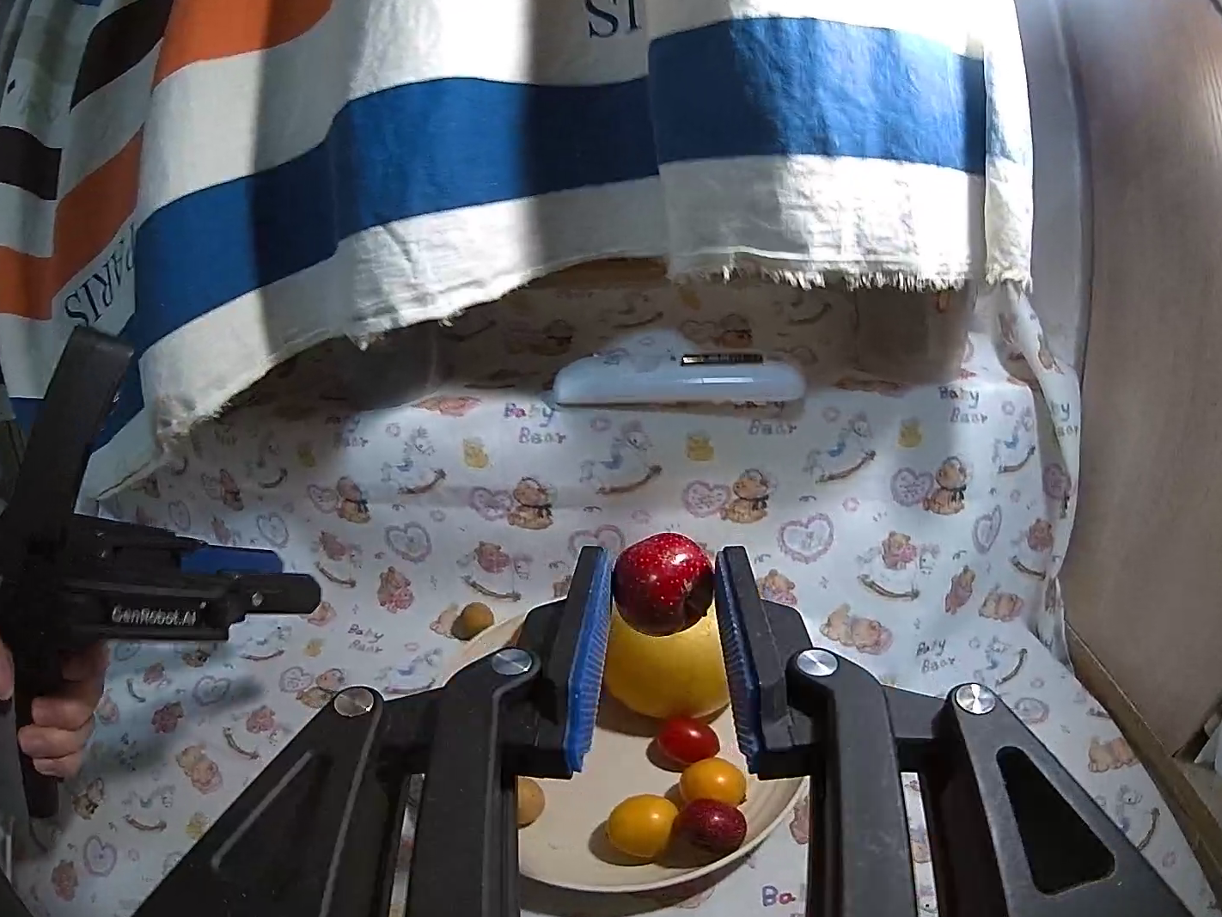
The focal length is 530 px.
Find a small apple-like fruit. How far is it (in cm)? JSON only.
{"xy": [662, 592], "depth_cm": 11.7}
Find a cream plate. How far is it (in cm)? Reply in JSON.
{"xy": [775, 815], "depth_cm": 16.7}
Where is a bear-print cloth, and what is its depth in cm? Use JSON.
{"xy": [879, 534], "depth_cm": 30.9}
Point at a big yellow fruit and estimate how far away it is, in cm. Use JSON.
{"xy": [662, 676], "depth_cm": 21.9}
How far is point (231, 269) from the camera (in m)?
0.197
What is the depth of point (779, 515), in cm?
31.8
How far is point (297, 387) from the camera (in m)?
0.356
